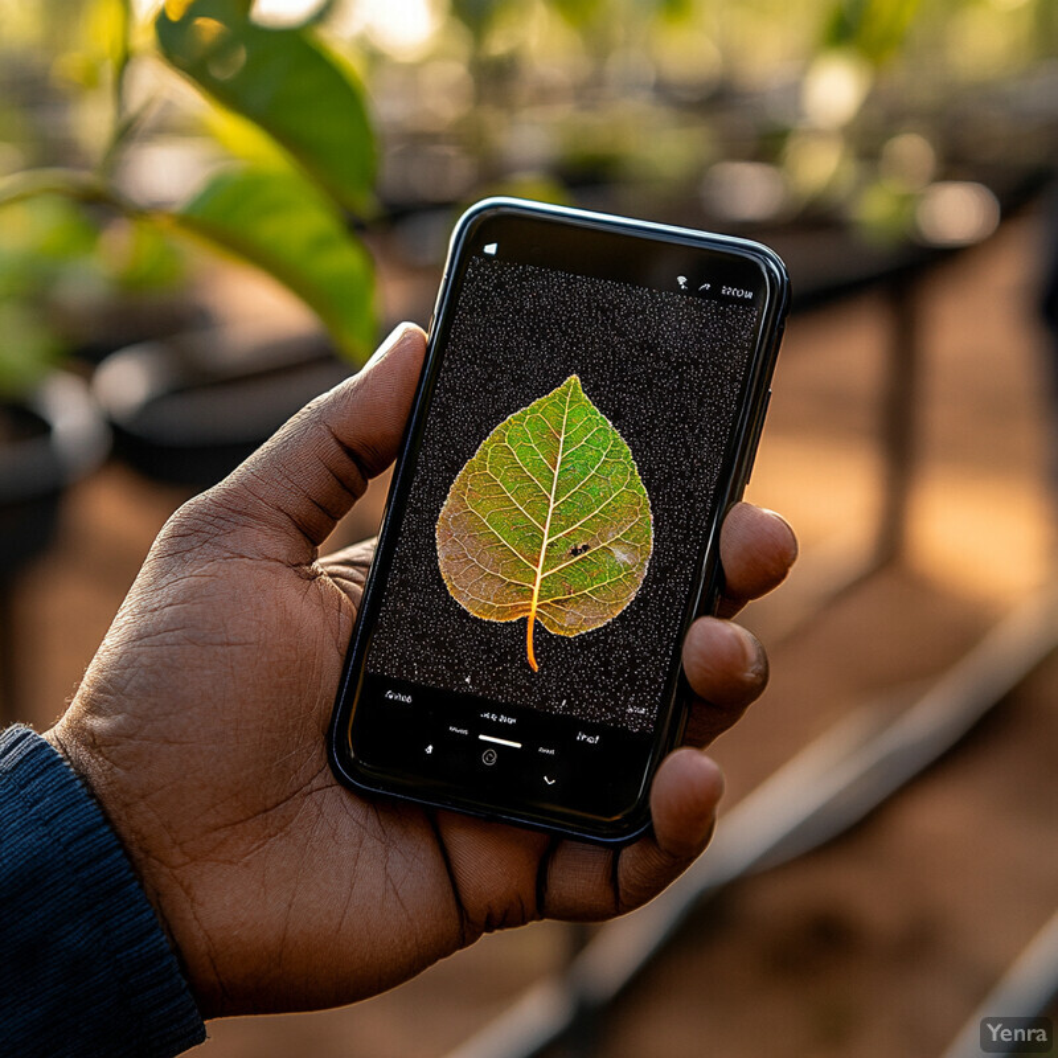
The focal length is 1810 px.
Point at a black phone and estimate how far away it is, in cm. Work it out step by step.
Pixel: (557, 516)
Edge pixels: (472, 812), (642, 225)
Size in pixels = √((642 − 472)² + (812 − 225)²) = 611 px
True size ≈ 14.0 cm
Depth = focal length × true size / size in pixels = 1810 × 14.0 / 611 = 41.5 cm
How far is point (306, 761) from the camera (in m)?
0.406
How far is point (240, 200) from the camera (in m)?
0.383
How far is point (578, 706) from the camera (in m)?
0.410
